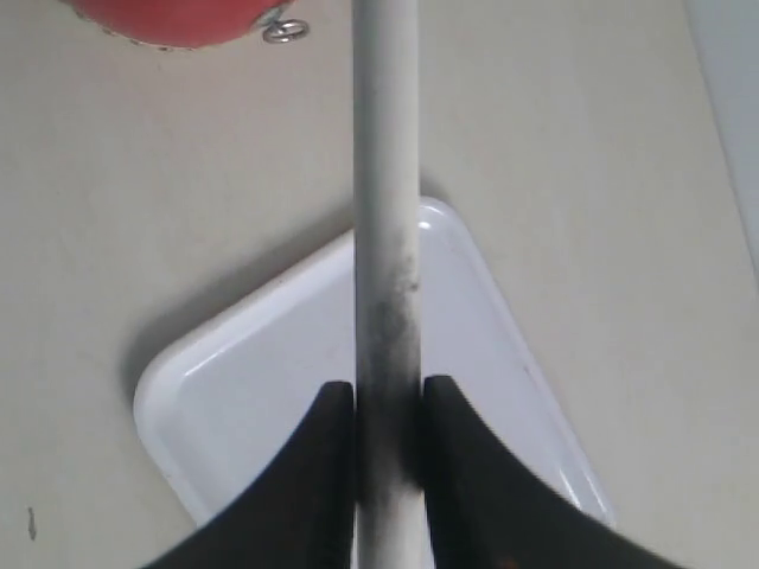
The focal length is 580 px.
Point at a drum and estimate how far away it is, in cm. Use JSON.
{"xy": [177, 18], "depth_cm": 22.3}
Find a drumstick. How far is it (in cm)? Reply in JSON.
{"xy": [388, 177], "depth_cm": 10.2}
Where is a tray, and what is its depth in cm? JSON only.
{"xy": [242, 385], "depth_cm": 28.7}
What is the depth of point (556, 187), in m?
0.37
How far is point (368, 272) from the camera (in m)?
0.10
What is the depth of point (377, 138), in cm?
10.1
